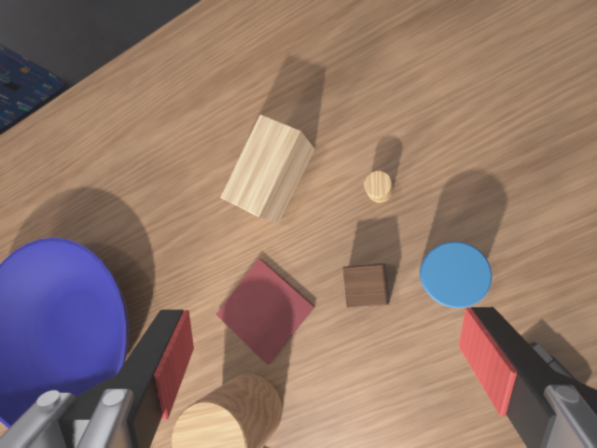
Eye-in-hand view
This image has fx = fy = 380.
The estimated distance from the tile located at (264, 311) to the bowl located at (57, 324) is 202 mm.
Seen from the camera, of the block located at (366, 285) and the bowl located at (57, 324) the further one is the bowl.
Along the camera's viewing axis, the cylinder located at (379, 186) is 263 mm out.
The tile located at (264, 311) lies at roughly 293 mm from the camera.
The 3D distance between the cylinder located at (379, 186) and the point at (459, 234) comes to 66 mm.
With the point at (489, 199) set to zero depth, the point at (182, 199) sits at 68 mm.
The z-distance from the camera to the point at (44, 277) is 347 mm.
